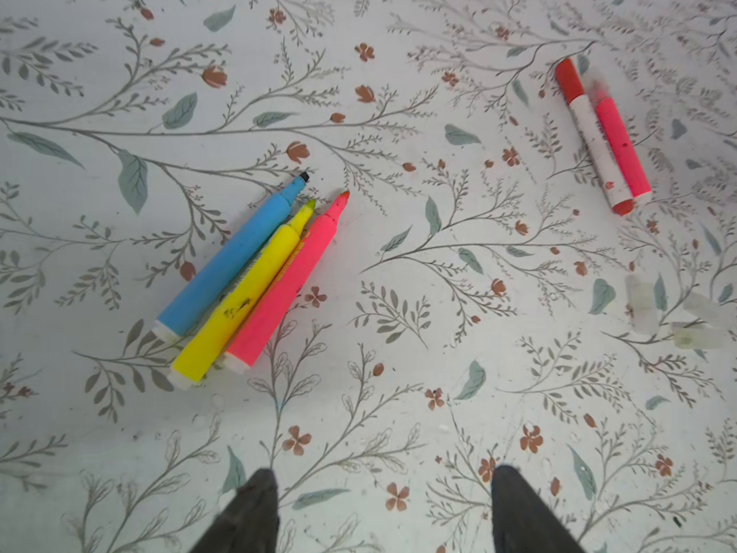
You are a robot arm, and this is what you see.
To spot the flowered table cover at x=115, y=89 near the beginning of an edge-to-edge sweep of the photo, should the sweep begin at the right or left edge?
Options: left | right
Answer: left
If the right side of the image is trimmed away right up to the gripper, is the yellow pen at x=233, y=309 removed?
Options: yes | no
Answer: no
